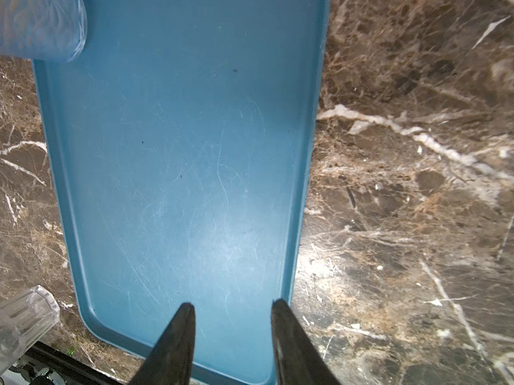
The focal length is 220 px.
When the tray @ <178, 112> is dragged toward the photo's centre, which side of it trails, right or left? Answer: left
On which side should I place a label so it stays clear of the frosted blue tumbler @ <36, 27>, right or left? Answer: right
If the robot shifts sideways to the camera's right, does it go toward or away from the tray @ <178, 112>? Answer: away from
